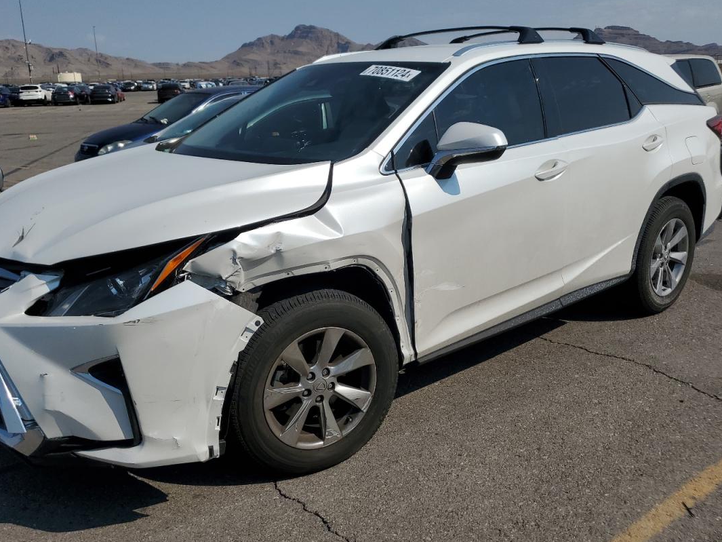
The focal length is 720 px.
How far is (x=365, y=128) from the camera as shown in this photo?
11.4ft

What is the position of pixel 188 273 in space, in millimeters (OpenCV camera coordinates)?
(-650, 7, 2673)

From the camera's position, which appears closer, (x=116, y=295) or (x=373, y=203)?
(x=116, y=295)

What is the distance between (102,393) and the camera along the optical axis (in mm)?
2562

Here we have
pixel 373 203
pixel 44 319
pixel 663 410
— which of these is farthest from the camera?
pixel 663 410

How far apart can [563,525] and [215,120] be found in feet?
9.80

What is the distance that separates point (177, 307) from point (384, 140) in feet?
4.28

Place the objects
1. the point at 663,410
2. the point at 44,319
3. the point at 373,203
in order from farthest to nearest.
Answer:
the point at 663,410 → the point at 373,203 → the point at 44,319

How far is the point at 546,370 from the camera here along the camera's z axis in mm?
4285

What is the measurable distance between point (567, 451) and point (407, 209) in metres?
1.35

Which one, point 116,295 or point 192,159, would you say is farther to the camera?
point 192,159

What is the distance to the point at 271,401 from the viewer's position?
9.55 ft

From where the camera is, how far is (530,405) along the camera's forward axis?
3.83 meters

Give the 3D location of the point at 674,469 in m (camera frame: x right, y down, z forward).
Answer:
(1.38, 0.87, 3.22)

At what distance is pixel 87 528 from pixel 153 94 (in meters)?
75.8

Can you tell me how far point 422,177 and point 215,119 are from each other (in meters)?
1.68

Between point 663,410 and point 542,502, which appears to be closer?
point 542,502

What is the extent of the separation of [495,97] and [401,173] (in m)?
0.91

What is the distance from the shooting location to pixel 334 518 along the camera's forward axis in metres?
2.87

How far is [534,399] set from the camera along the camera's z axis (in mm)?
3908

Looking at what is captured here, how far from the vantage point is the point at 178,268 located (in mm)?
2660

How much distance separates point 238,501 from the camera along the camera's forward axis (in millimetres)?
2977

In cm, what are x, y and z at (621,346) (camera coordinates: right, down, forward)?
(165, 48, 463)
